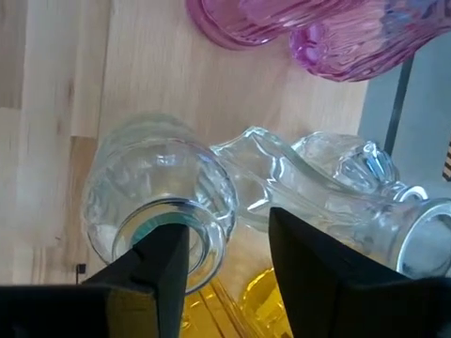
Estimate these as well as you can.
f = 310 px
Suppose a depth sensor's output is colored so far things are bright and near things are dark. Which of the vase lip @ 437,207 or the pink vase @ 358,42 shows up darker?

the vase lip

If I widen the canvas only on the side where the pink vase @ 358,42 lies relative to the gripper, do I extend the left or right edge?

right

Turn the image a quarter turn counterclockwise. Which of the vase lip @ 437,207 or the pink vase @ 358,42 would then be further left?

the pink vase

If the pink vase @ 358,42 were moved to exactly where the vase lip @ 437,207 is, would it look bigger in the photo?

yes

Turned upside down by a half turn, would the image show the pink vase @ 358,42 in its left half?

yes

